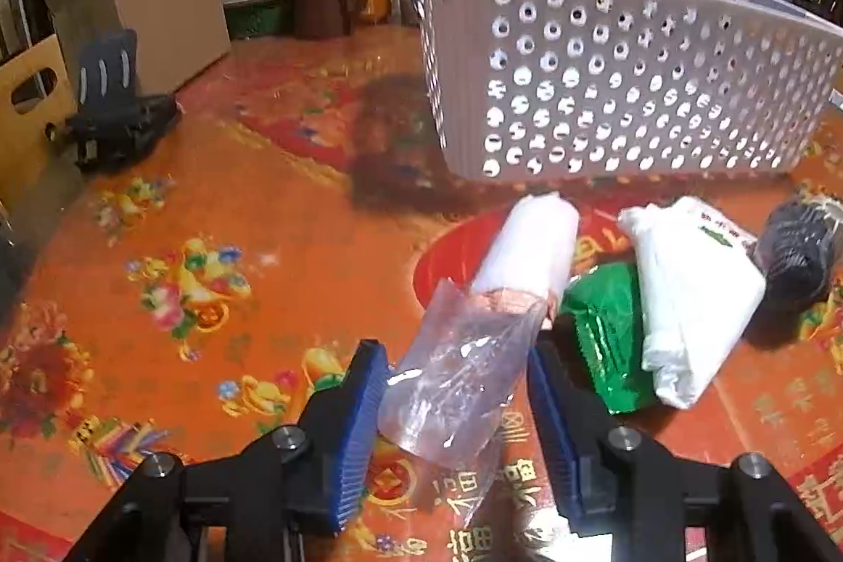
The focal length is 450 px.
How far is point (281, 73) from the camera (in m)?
0.424
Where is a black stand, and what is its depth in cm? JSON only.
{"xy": [112, 104], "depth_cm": 27.0}
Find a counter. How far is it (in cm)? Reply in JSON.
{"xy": [191, 214], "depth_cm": 23.7}
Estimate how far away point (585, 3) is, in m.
0.170
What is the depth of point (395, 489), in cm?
12.6
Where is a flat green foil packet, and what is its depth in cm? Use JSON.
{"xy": [605, 336], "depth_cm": 15.1}
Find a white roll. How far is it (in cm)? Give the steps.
Location: (532, 242)
Edges: (494, 238), (574, 253)
Span in pixels = sqrt((574 - 494)^2 + (253 - 238)^2) = 81 px
Actual span ≈ 3.4 cm
Distance from the camera = focal length * actual span / span in pixels = 450 * 3.4 / 81 = 18.9 cm
